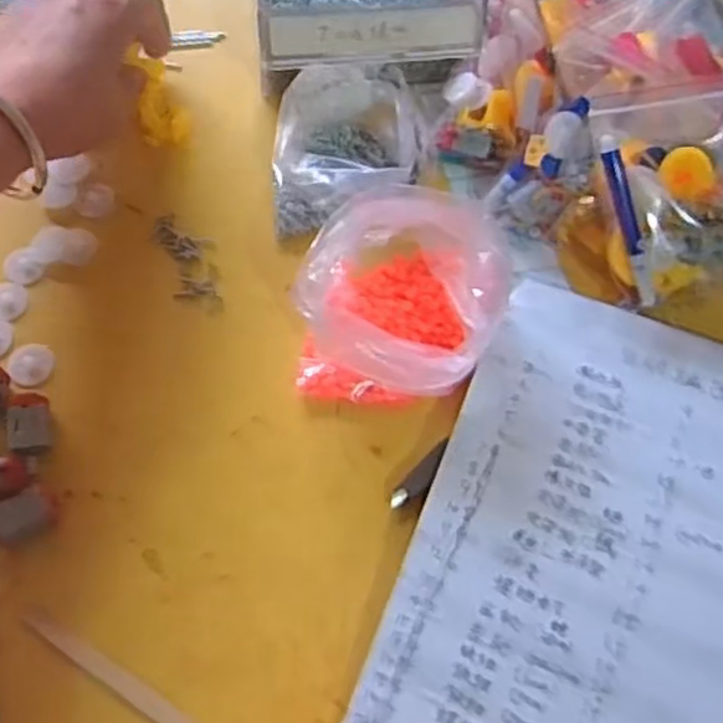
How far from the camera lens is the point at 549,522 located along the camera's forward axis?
1.189 ft

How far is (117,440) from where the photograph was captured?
0.36 m

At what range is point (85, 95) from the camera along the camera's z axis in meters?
0.35

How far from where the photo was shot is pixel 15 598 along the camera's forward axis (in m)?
0.33

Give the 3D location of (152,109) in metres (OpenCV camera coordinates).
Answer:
(-0.125, -0.148, 0.433)

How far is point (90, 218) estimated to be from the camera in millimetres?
407

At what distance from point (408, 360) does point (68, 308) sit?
0.571 ft

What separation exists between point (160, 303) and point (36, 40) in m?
0.14

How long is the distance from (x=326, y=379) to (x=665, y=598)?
0.16 m

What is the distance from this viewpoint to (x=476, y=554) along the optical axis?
0.35m

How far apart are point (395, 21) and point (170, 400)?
9.07 inches

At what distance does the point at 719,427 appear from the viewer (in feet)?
1.27

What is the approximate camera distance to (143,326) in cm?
38.8

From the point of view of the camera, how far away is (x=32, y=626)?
0.33 metres

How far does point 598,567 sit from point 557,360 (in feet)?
0.30

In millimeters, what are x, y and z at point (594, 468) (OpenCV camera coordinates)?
(94, 43, 374)

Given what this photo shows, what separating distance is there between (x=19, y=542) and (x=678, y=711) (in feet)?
0.89

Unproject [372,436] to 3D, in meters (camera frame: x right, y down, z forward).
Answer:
(-0.001, 0.032, 0.383)
